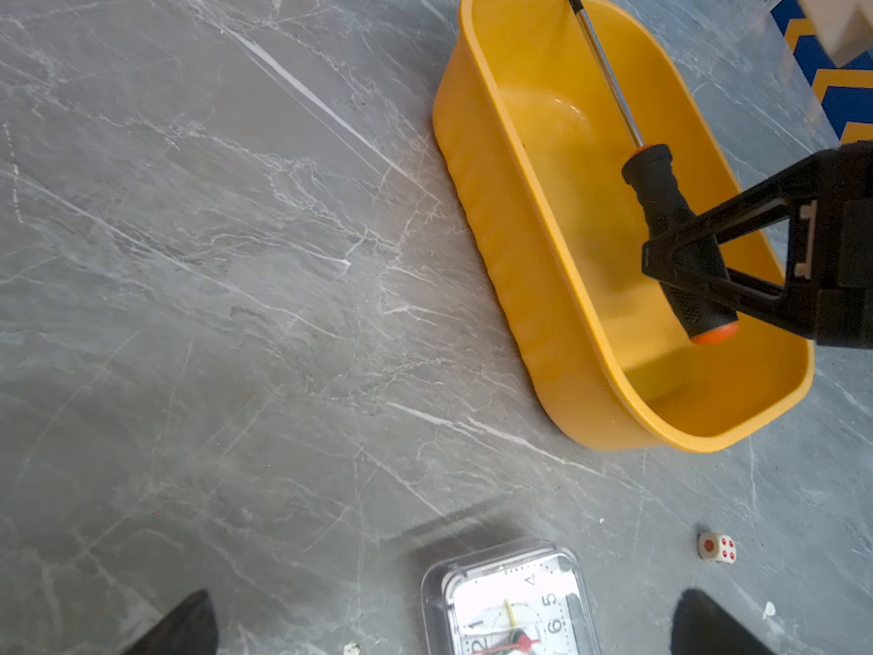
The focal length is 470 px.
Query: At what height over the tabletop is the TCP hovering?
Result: 0.100 meters.
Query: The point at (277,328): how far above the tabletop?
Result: 0.000 meters.
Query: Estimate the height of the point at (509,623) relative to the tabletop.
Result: 0.024 meters.
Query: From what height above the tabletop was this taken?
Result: 0.197 meters.
